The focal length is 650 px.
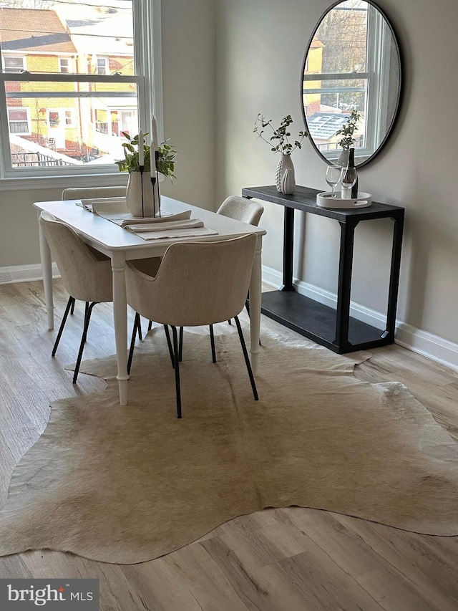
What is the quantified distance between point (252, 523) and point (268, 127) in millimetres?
3221

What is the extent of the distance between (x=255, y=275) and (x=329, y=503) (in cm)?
118

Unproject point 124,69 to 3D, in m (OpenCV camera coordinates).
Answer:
(-0.81, -1.84, 5.06)

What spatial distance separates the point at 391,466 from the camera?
2.45m

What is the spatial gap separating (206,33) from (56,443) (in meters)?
3.71

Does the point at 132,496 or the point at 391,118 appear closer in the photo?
the point at 132,496

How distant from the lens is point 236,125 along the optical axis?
5059 millimetres

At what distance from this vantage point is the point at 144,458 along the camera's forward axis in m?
2.51

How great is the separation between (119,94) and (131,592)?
4108 millimetres

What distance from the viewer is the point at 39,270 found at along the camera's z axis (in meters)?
5.01

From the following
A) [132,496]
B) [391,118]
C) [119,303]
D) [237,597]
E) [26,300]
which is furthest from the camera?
[26,300]

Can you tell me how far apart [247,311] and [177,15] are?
2420mm

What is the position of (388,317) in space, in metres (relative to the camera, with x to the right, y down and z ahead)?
(0.90, 0.07, 3.66)

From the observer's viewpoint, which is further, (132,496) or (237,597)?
(132,496)

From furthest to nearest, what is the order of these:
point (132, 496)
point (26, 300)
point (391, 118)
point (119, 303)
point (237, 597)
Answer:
point (26, 300)
point (391, 118)
point (119, 303)
point (132, 496)
point (237, 597)

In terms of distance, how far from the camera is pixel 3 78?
4.67m

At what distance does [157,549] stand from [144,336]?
6.20ft

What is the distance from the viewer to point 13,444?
2.63m

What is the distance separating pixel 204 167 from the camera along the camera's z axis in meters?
5.42

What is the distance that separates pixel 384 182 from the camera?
12.0 ft

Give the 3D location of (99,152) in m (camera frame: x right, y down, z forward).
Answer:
(-1.02, -1.20, 5.11)

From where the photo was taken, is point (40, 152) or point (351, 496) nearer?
point (351, 496)

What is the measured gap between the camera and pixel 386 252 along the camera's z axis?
3.73 metres
